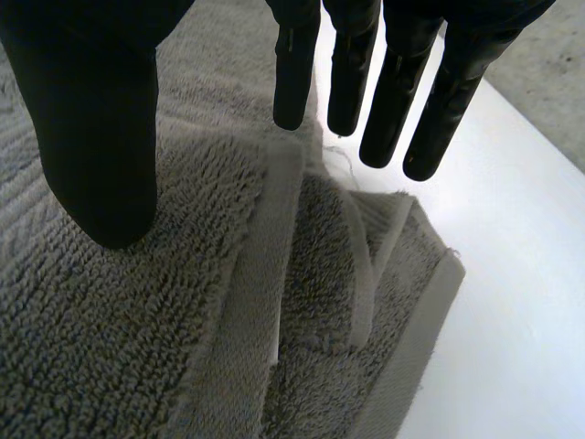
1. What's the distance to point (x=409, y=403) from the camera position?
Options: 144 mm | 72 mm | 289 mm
144 mm
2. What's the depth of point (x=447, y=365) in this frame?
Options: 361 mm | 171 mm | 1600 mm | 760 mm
171 mm
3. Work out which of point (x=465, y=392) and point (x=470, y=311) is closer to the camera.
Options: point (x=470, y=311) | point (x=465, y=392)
point (x=465, y=392)
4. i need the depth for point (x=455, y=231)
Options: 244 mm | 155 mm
244 mm
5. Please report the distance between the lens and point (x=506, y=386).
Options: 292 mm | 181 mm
181 mm
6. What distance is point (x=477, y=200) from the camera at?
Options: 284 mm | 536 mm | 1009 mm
284 mm
